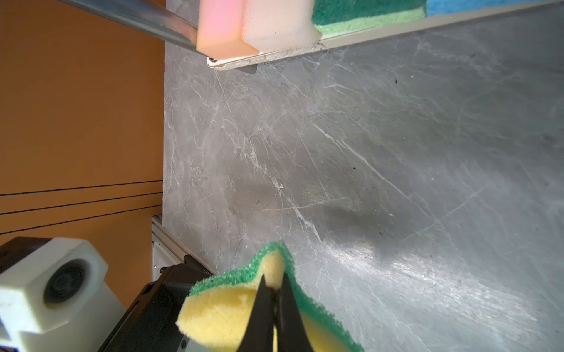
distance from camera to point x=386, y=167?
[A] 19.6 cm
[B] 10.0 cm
[A]
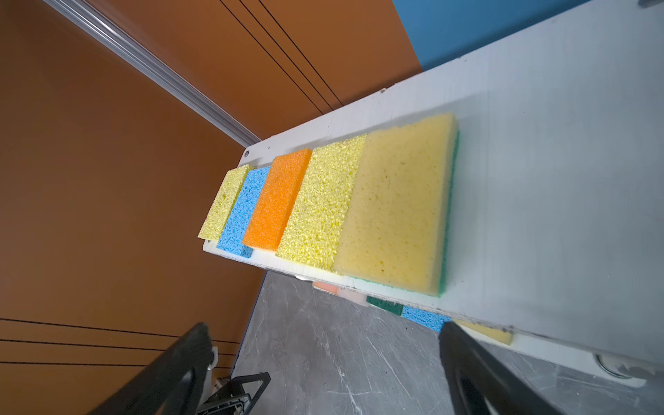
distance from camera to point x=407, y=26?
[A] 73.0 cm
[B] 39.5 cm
[B]
